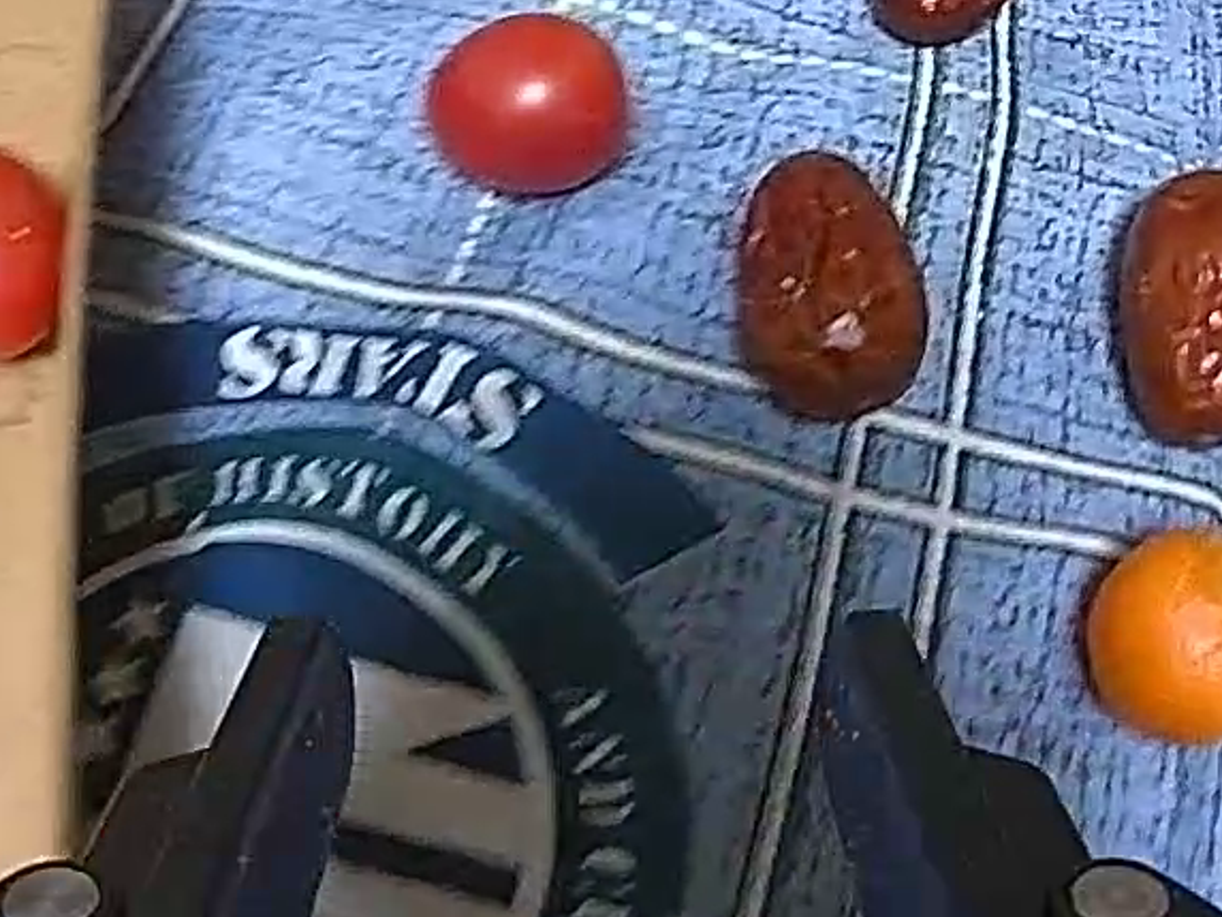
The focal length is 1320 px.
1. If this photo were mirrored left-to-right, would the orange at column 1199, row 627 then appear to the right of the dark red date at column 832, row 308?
No
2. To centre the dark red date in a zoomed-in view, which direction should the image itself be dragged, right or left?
Left
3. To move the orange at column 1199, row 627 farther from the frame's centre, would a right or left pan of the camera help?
Left
